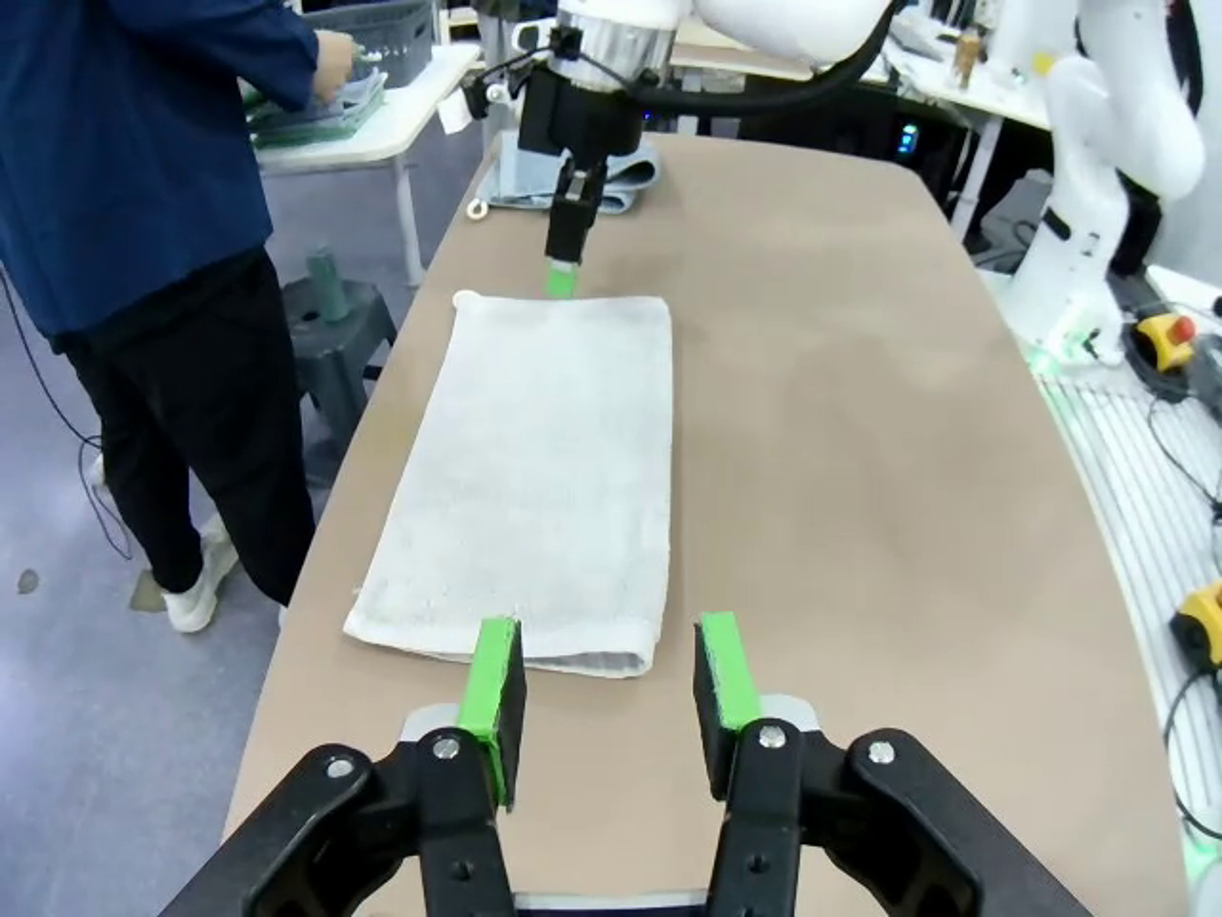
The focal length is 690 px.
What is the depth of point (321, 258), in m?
1.25
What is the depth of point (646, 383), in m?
0.55
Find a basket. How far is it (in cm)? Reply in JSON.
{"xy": [392, 29], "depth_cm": 95.5}
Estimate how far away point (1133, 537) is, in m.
0.64
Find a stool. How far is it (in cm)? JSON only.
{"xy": [333, 354], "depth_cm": 126.9}
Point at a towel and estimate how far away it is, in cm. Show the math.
Pixel: (527, 516)
Endpoints: (407, 462), (669, 492)
Apparent size = √((669 − 407)² + (492 − 462)²) = 264 px
Real size ≈ 18.9 cm
Depth = focal length × real size ÷ apparent size = 690 × 18.9 ÷ 264 = 49.4 cm
